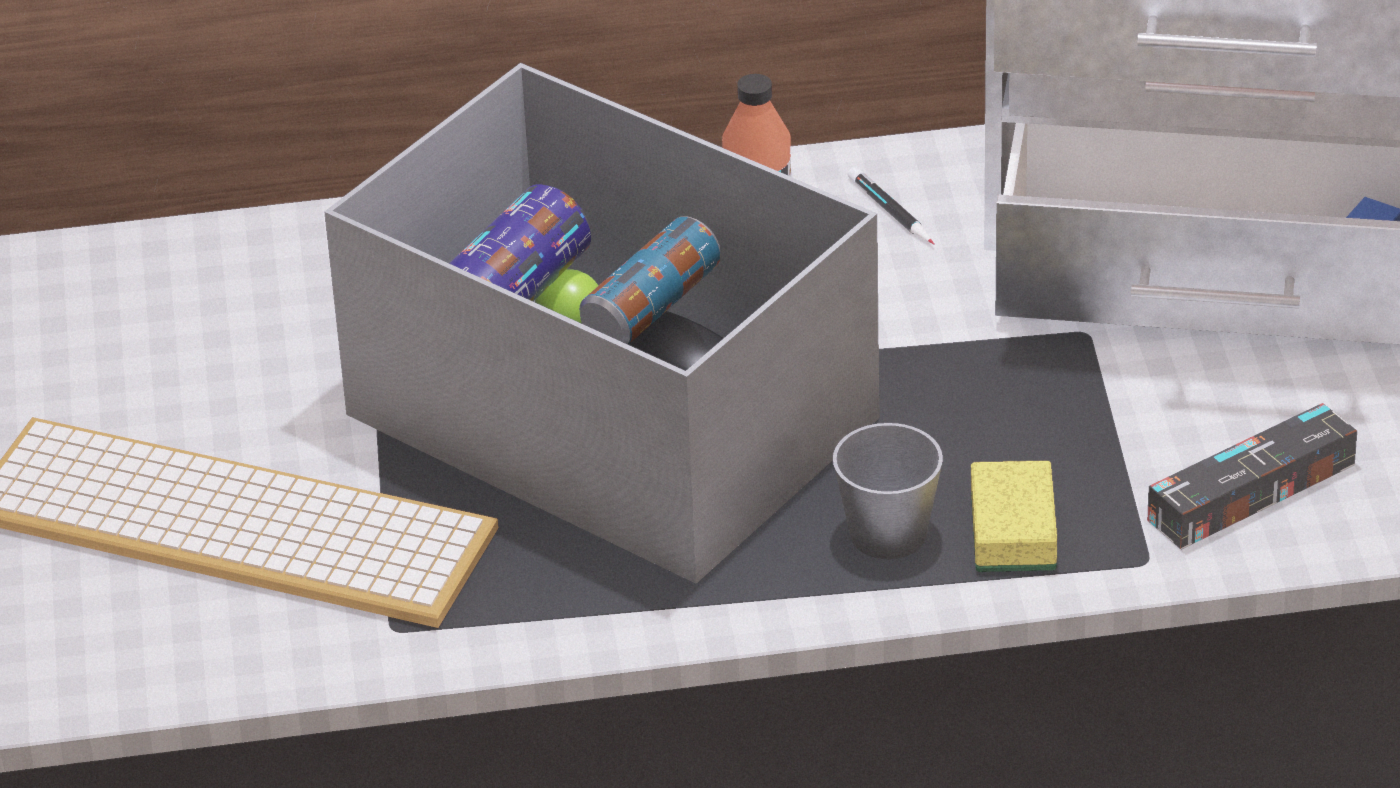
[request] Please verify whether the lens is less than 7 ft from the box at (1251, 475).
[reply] No
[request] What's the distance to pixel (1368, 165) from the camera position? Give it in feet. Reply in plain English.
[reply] Roughly 12.9 ft.
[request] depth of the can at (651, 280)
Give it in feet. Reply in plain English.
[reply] About 12.1 ft.
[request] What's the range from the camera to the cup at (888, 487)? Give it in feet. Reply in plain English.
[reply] 12.1 ft.
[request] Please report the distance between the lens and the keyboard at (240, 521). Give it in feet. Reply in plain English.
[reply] Looks like 12.1 ft.
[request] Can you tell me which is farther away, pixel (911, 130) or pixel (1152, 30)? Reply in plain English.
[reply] Pixel (911, 130) is further away.
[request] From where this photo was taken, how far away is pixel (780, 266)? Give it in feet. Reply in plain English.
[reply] Estimated at 12.4 ft.
